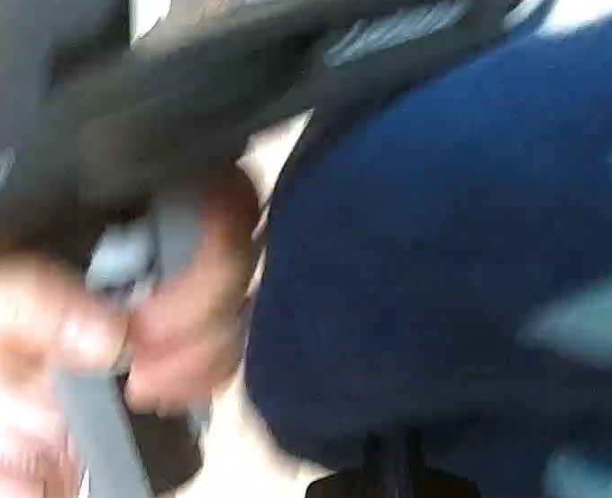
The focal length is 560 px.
[request] From where the camera stands, is the spot at pixel (118, 234) or the spot at pixel (9, 47) closer?
[reply] spot at pixel (9, 47)
[request] Is the spot at pixel (224, 411) farther from the camera than the spot at pixel (305, 3), or is it the other way around?
[reply] spot at pixel (224, 411)
[request] Between the spot at pixel (392, 30) and the spot at pixel (9, 47), how far is it (centimeters)?
[reply] 7.5
[request] How far does the camera sit from the spot at pixel (61, 387) (centimeters)?
[reply] 15.0
[request] Q: distance between the spot at pixel (305, 3) and the spot at pixel (61, 387) (centimeters)?
[reply] 12.4
[request] what is distance of the spot at pixel (392, 30) to the camera
Report lengths in centimeters.
[reply] 9.7
